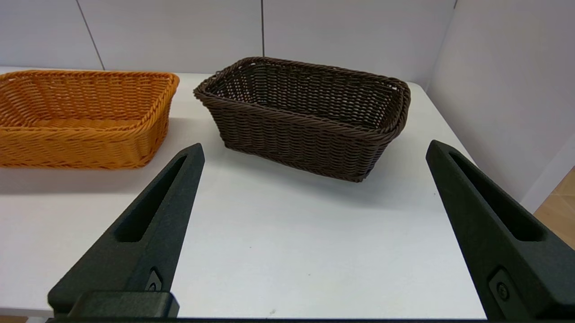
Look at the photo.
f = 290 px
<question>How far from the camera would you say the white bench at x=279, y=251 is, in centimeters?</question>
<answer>Looks like 30.3 cm.</answer>
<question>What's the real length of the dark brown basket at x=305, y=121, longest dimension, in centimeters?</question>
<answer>26.6 cm.</answer>
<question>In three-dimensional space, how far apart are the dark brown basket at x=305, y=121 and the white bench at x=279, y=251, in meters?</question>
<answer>Just about 0.148 m.</answer>
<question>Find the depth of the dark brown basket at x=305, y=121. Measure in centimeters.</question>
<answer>Its depth is about 33.7 cm.</answer>
